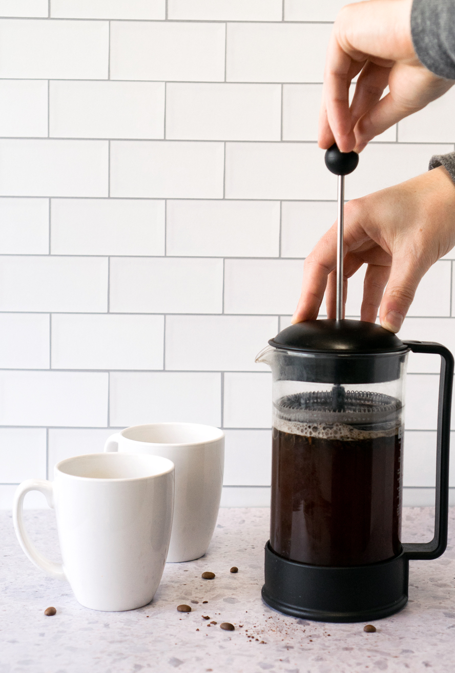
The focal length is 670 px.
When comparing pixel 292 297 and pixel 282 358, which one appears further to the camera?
pixel 292 297

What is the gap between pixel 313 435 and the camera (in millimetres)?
644

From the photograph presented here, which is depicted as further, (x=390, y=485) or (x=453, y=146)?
(x=453, y=146)

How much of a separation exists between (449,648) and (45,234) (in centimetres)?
84

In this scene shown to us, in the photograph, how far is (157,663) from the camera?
1.92 ft

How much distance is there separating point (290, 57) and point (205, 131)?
18 cm

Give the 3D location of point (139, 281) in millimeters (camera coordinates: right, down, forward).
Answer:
(-145, -90, 1102)

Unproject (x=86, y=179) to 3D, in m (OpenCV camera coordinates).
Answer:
(-0.23, -0.26, 1.09)

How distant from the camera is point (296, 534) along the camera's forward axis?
662 millimetres

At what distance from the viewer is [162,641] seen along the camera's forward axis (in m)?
0.63

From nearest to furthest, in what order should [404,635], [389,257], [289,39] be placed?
[404,635], [389,257], [289,39]

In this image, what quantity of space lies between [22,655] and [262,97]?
0.86m

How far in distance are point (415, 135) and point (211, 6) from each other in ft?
1.26

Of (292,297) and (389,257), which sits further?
(292,297)

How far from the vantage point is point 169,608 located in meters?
0.70

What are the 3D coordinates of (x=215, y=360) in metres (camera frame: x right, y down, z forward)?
(-0.02, 0.04, 1.11)

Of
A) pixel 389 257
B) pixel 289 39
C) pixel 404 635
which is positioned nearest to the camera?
pixel 404 635

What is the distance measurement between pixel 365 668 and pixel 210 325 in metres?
0.63

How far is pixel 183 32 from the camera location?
106cm

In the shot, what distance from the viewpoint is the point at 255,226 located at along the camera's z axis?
109 cm

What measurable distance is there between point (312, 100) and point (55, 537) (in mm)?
771

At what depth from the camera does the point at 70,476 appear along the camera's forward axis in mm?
647

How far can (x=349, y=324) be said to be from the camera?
2.09 feet
